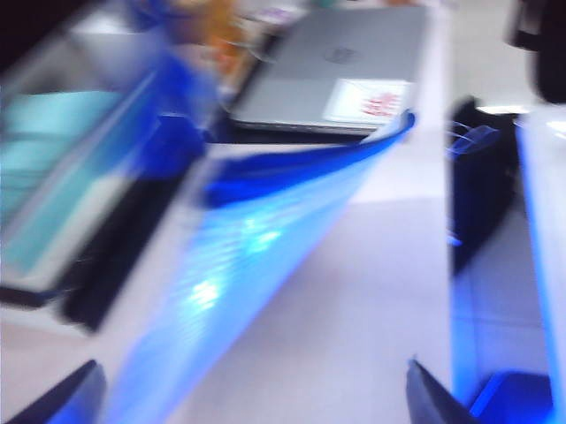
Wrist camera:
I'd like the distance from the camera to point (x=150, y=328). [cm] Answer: 37.9 cm
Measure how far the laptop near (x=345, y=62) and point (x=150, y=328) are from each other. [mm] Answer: 446 mm
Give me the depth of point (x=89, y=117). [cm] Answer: 47.1 cm
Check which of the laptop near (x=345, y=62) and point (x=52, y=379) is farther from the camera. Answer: The laptop near (x=345, y=62)
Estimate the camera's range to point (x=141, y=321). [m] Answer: 0.387 m
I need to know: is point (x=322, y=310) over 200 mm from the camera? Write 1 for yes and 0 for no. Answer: 1
